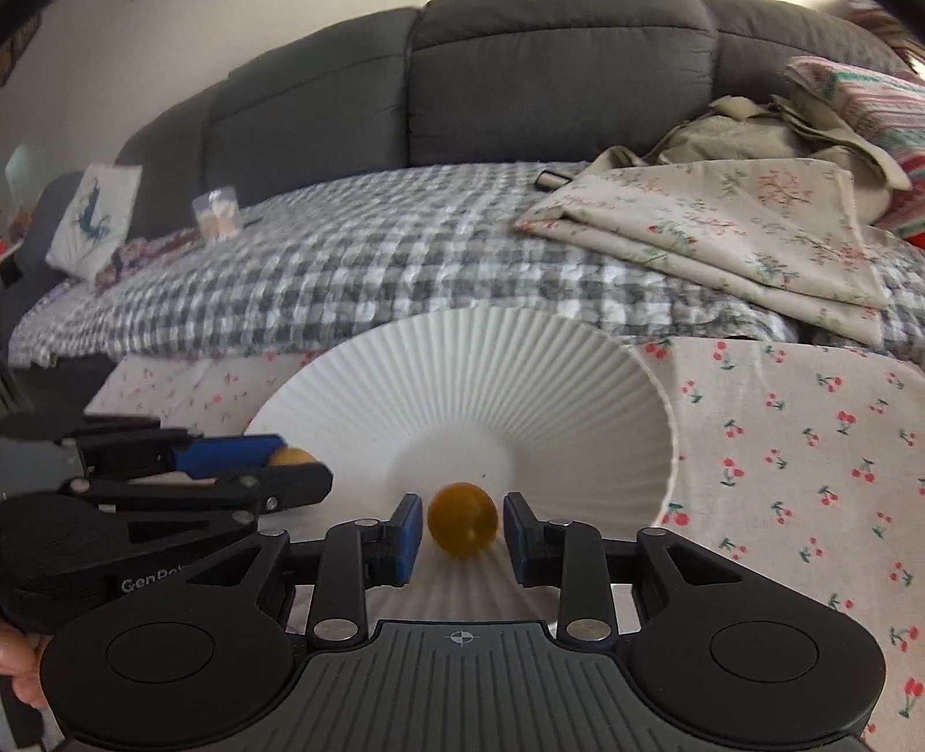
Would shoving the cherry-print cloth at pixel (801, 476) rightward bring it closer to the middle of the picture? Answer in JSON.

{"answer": "no"}

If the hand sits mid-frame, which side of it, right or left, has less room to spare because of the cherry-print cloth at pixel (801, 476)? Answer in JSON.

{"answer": "right"}

